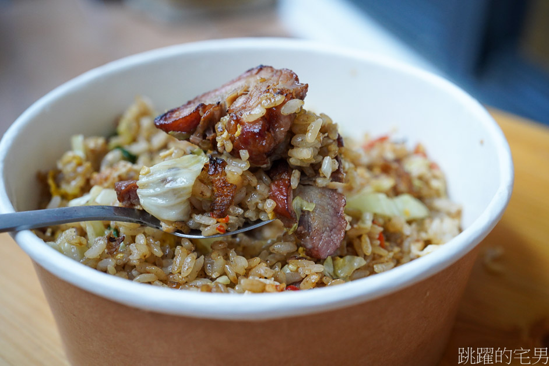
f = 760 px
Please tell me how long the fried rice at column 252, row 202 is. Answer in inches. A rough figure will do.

about 5 inches

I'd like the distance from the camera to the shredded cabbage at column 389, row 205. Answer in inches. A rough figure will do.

about 9 inches

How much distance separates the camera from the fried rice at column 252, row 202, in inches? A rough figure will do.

about 8 inches

